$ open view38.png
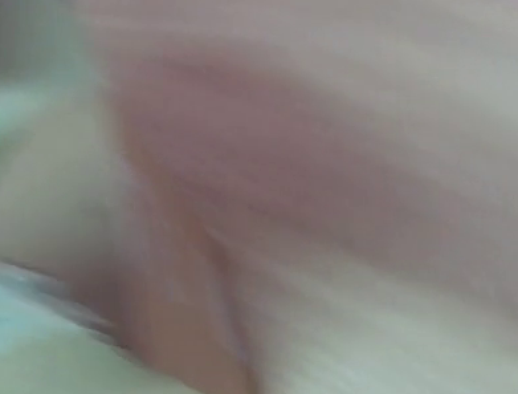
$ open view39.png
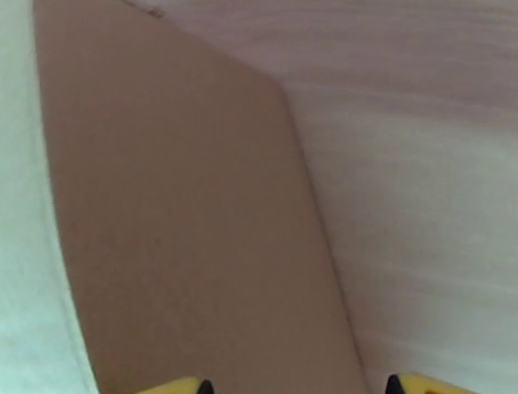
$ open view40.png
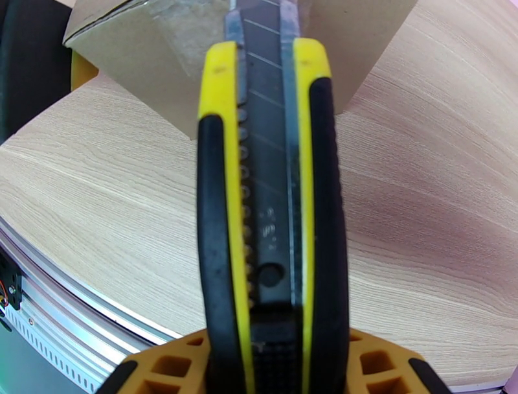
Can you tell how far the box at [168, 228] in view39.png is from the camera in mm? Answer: Approximately 138 millimeters
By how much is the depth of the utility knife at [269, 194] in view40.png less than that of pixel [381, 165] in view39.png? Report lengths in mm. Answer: 166 millimeters
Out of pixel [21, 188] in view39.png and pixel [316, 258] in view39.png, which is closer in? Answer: Pixel [21, 188] in view39.png
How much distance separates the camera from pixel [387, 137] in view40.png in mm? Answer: Approximately 218 millimeters
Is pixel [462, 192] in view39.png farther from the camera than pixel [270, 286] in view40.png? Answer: Yep
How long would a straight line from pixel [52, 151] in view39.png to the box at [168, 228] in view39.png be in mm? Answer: Approximately 44 millimeters
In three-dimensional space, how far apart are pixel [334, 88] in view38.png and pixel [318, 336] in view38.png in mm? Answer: Approximately 185 millimeters
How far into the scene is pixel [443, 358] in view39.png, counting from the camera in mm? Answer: Approximately 208 millimeters
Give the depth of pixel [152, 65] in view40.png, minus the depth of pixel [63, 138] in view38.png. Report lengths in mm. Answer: -129 millimeters
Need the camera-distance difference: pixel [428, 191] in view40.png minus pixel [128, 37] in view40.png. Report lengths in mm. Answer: Approximately 144 millimeters
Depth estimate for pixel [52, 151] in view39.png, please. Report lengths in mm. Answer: Approximately 108 millimeters
